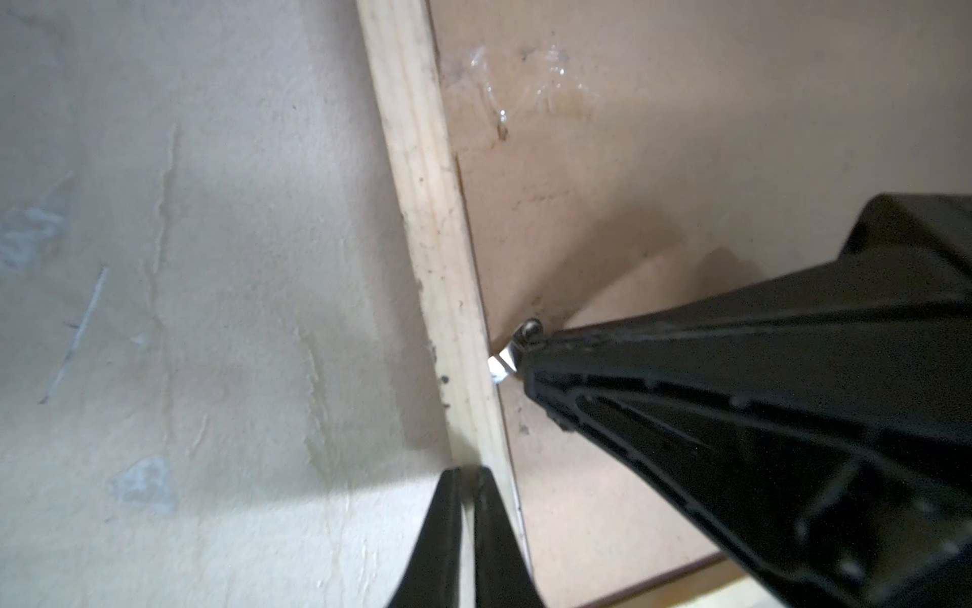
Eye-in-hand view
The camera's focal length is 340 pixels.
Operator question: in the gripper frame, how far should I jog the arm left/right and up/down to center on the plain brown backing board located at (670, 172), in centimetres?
Go 6.0 centimetres to the right and 7.3 centimetres up.
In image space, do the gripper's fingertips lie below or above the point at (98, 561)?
The gripper's fingertips appear above the point at (98, 561) in the photo.
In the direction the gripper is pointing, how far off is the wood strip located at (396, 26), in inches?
Close to 1.3 inches.
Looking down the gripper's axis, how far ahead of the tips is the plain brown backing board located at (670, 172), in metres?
Roughly 0.042 metres ahead of the tips.
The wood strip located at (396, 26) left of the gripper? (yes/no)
yes
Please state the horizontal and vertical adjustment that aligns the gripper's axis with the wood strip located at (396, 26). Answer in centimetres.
To line the gripper up with the wood strip located at (396, 26) in its own frame, it should move 1.5 centimetres to the left and 10.4 centimetres up.
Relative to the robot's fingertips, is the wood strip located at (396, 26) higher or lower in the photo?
The wood strip located at (396, 26) is higher in the photo.
